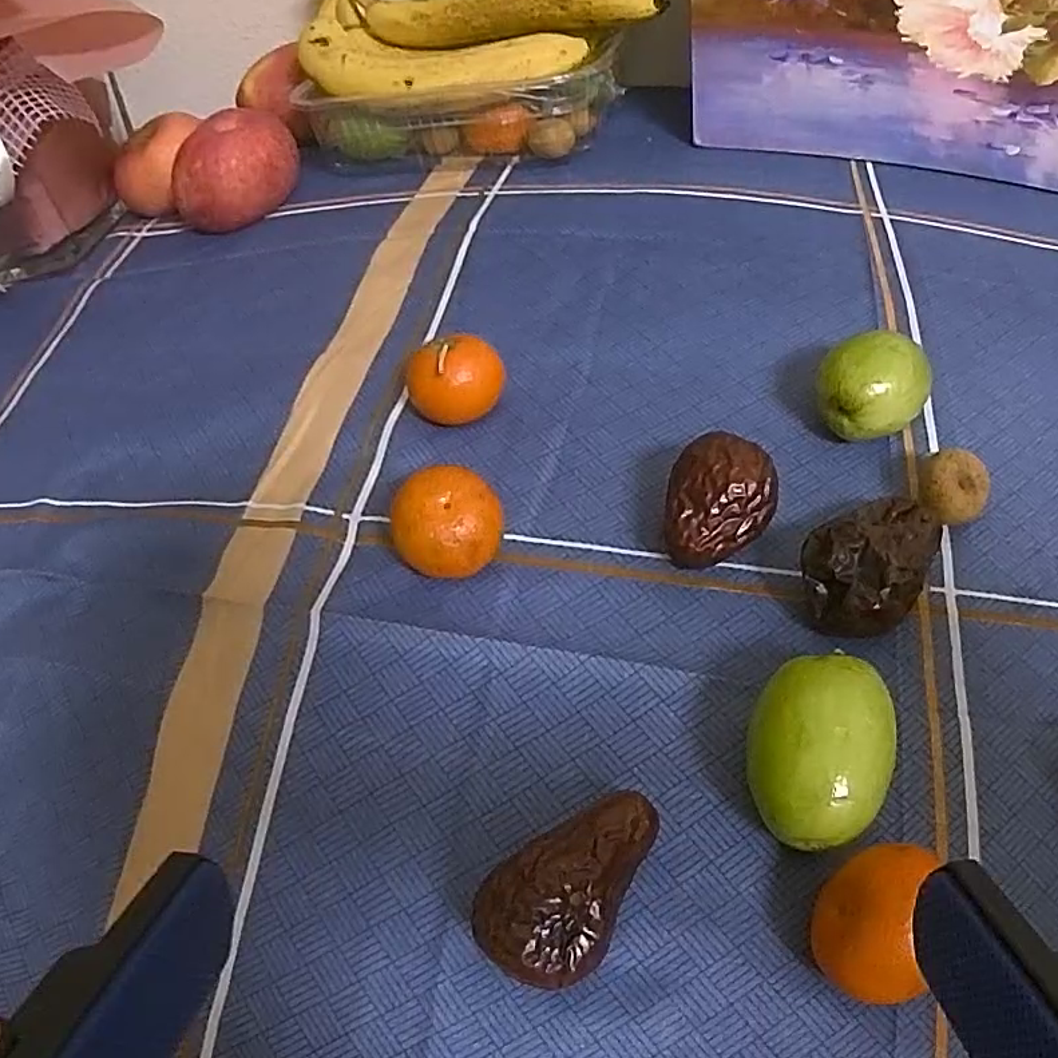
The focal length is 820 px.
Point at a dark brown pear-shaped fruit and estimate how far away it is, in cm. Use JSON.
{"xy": [549, 906], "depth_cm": 17.7}
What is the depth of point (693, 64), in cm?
37.1
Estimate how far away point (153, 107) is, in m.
0.482
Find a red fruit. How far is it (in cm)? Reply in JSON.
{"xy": [236, 163], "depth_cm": 37.4}
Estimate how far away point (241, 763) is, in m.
0.232
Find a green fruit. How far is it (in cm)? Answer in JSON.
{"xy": [823, 718], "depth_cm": 18.8}
